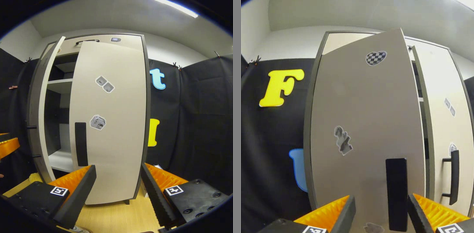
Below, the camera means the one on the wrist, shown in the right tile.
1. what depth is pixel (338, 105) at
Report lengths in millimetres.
324
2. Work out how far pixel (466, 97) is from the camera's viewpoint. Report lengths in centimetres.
39
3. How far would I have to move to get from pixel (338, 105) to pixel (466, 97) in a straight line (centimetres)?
44
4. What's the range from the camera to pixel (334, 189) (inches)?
11
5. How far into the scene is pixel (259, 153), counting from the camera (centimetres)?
68
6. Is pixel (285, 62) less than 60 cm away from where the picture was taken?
nope
